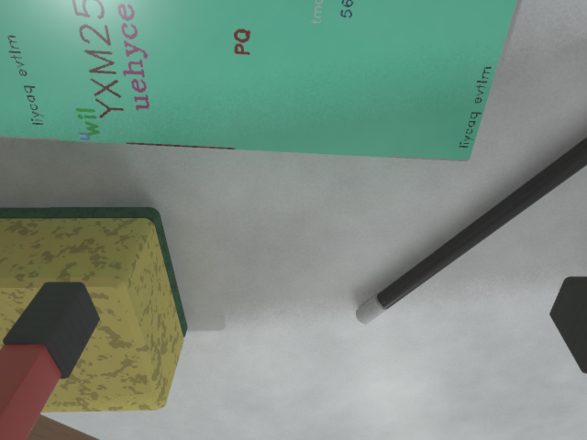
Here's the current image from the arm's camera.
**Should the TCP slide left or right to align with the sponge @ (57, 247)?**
Left

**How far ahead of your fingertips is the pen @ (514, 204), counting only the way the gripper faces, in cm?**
5.8cm

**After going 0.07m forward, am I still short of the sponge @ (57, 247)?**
No

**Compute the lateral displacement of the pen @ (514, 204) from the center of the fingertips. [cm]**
Right 6.8cm

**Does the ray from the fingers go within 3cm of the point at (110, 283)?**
No

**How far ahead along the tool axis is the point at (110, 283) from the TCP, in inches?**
0.9in

